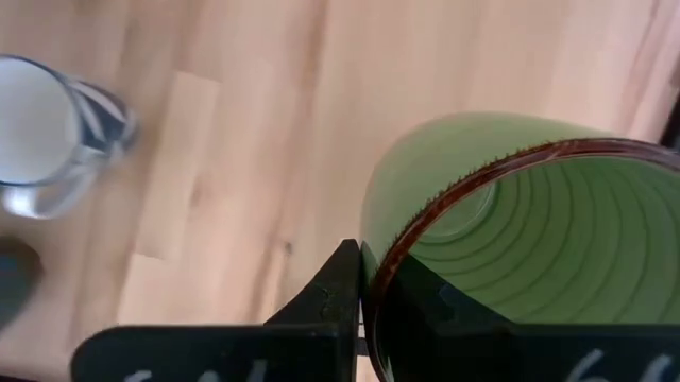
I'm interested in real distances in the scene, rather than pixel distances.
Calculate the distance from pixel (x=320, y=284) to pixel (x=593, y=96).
43.2 cm
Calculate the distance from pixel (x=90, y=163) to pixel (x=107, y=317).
18.9 cm
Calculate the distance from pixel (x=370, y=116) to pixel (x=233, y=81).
13.9 cm
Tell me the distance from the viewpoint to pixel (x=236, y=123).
33.9 cm
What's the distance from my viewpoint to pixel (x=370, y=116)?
35.1 cm
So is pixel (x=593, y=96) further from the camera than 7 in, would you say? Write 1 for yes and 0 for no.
1
